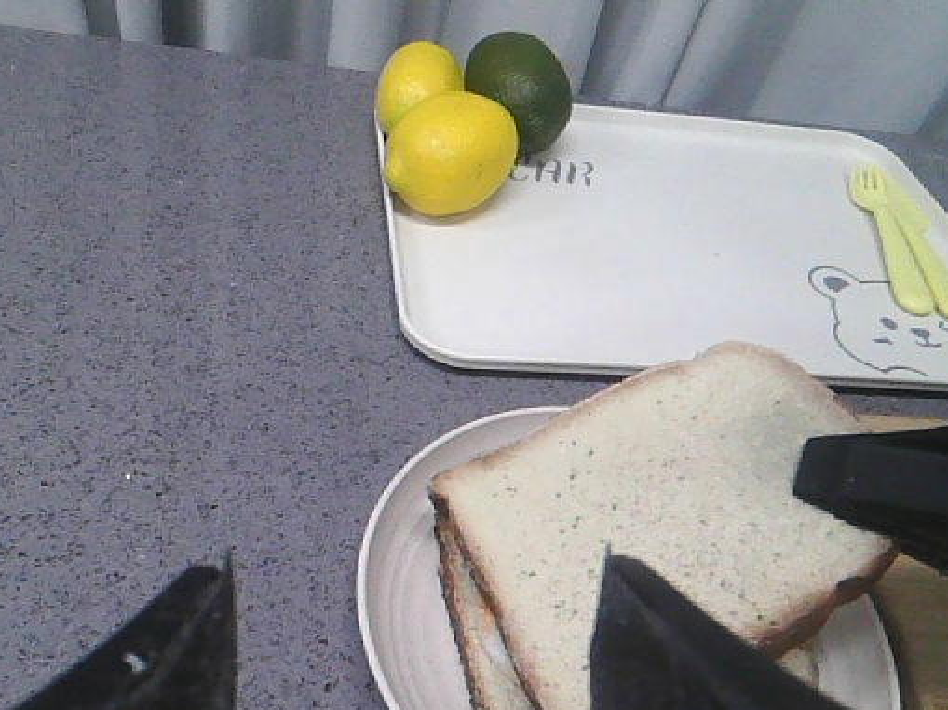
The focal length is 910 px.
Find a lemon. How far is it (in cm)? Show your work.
Position in the image: (453, 148)
Endpoints: (404, 200), (498, 105)
Size in the image = sqrt((498 - 404)^2 + (200 - 105)^2) = 134 px
True size ≈ 7.4 cm
Depth = focal length * true size / size in the image = 910 * 7.4 / 134 = 50.3 cm
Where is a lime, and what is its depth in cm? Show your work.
Position in the image: (511, 69)
Endpoints: (483, 40), (561, 131)
Size in the image = sqrt((561 - 483)^2 + (131 - 40)^2) = 120 px
True size ≈ 7.4 cm
Depth = focal length * true size / size in the image = 910 * 7.4 / 120 = 56.1 cm
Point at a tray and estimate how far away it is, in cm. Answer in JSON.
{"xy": [660, 237], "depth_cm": 55.8}
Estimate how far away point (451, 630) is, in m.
0.34
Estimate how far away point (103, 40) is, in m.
0.62
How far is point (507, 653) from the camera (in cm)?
30.5
